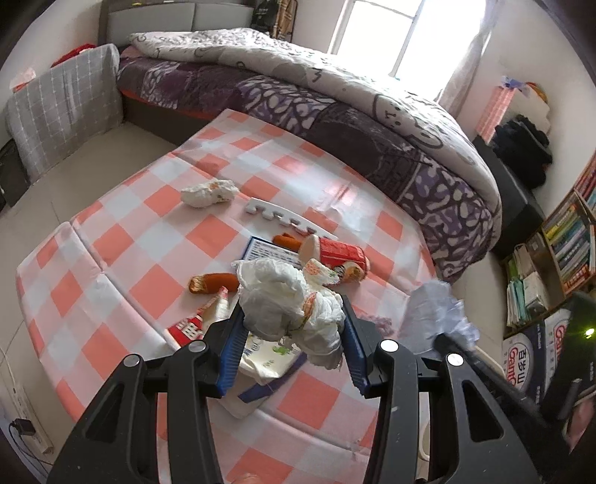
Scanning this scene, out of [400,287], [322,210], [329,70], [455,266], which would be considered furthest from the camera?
[329,70]

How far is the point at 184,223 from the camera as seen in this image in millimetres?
315

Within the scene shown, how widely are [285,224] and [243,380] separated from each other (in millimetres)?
228

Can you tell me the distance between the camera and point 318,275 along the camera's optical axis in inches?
4.79

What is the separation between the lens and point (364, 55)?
1746 mm

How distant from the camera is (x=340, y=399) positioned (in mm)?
225

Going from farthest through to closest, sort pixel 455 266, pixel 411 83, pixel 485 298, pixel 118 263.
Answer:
pixel 411 83, pixel 485 298, pixel 455 266, pixel 118 263

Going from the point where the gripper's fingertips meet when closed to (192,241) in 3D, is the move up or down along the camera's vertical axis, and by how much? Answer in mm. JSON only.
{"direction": "up", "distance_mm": 42}

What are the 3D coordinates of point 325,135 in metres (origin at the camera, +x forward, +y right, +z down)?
(0.500, 0.075, -0.266)

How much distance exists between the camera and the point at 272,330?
0.100 m

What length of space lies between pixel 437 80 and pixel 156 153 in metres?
2.537

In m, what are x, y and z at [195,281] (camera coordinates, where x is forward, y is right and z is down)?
(0.262, -0.121, 0.043)

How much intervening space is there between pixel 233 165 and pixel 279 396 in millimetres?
381

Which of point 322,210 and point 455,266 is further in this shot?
point 455,266

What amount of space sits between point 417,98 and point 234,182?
4.099 ft

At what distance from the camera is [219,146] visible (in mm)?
432

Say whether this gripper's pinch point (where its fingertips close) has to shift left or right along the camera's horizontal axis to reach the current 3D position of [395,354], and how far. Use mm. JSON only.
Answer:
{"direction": "right", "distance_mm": 36}

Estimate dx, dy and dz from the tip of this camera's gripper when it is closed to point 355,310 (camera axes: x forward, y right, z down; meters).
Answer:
(0.168, 0.085, 0.052)

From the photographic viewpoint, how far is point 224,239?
0.316m

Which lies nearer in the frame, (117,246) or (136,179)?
(117,246)

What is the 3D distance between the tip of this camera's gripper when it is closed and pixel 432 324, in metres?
0.141

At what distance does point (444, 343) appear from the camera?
15.0 cm

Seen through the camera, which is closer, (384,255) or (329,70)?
(384,255)

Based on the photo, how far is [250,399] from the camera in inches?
7.77

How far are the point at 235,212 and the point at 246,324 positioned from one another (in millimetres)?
271

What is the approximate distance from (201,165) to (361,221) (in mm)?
315

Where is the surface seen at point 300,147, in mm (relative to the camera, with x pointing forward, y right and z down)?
(498, 17, -229)
